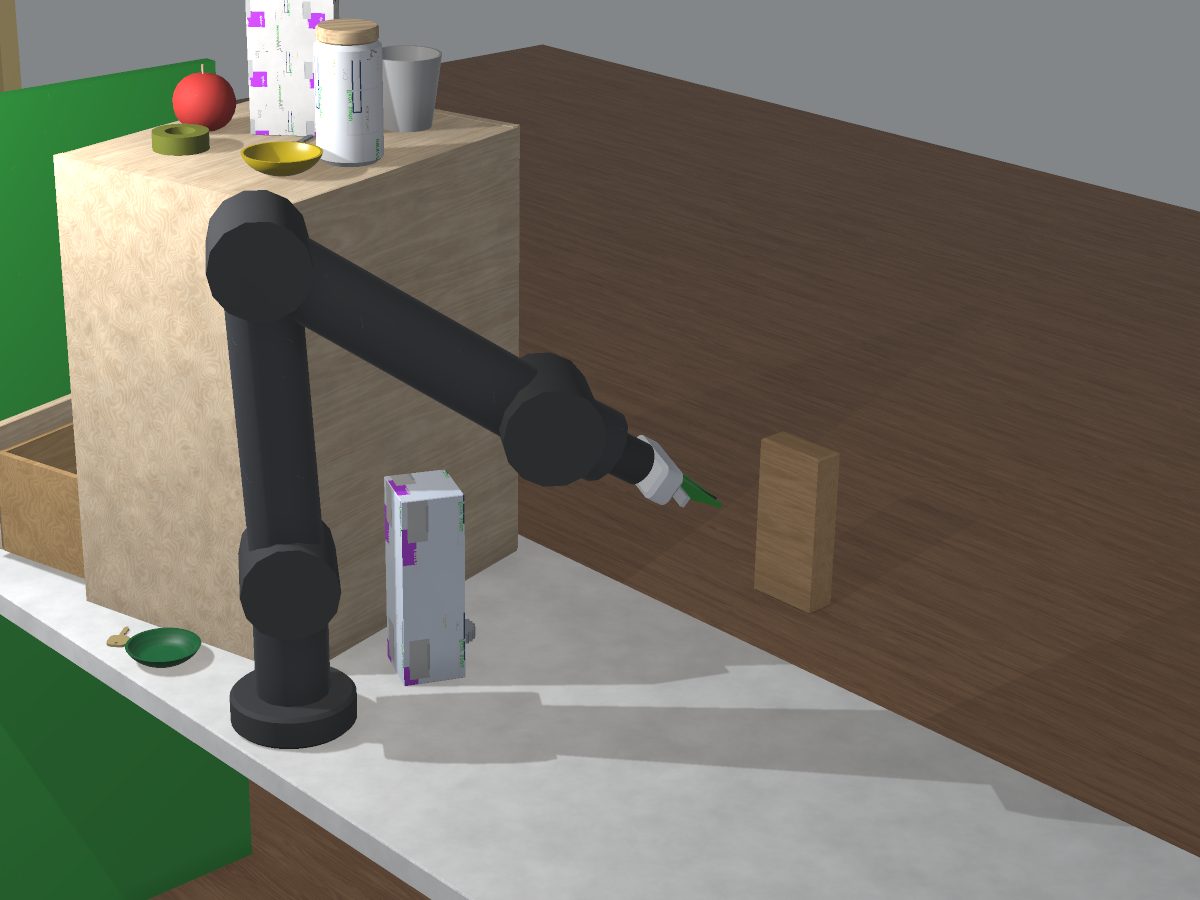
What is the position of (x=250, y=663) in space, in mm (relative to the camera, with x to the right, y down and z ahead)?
(-371, 227, 2426)

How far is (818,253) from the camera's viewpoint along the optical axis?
6.304 metres

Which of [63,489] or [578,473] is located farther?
[63,489]

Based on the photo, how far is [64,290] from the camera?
2.417 meters

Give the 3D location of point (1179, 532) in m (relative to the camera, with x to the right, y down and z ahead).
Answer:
(1.168, 0.166, 4.607)

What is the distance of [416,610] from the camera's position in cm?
235.6

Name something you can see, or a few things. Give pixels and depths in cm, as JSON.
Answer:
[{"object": "jar", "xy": [349, 92], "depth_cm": 230.6}]

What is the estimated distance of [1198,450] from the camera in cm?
501.6

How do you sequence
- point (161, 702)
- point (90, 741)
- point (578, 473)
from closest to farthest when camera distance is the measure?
point (578, 473) → point (161, 702) → point (90, 741)

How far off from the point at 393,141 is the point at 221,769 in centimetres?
126.1

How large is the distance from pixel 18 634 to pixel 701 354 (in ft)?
8.972

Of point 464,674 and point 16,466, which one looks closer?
point 464,674

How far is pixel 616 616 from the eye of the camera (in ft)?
8.348

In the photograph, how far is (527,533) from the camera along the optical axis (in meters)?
4.545

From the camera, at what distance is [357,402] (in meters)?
2.374

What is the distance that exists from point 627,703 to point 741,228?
4.263 m

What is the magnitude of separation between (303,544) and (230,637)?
11.06 inches

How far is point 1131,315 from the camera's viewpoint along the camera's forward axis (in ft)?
19.227
